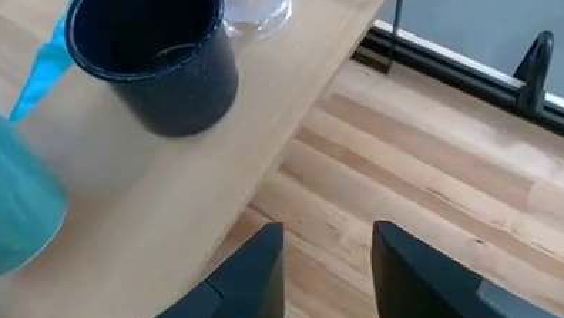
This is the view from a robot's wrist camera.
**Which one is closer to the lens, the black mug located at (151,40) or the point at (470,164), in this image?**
Looks like the black mug located at (151,40).

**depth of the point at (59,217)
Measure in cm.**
Depth: 31.0 cm.

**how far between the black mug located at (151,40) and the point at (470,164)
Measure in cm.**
It comes to 33.3 cm.

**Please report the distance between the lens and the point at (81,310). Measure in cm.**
Estimated at 30.9 cm.

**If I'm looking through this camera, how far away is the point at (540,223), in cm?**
I'd say 44.1 cm.

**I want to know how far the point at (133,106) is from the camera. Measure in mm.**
Roughly 306 mm.

